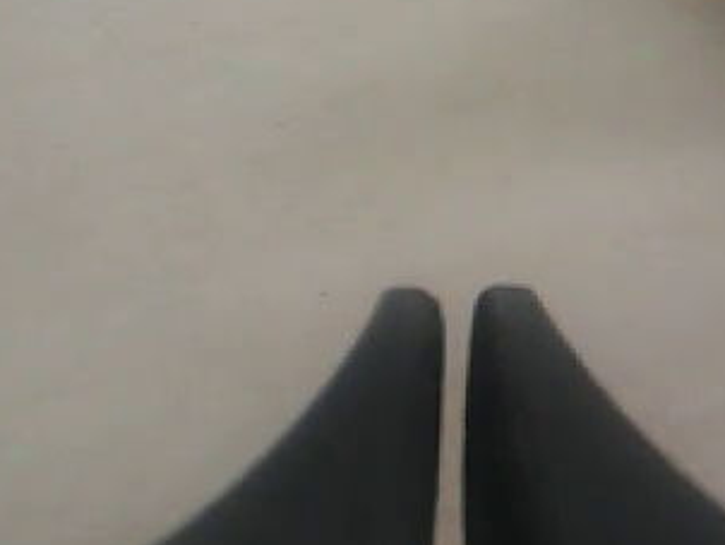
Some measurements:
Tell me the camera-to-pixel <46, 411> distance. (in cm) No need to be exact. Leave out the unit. 36
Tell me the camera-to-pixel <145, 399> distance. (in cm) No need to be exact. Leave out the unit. 36
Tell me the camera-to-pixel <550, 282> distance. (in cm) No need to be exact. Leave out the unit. 39
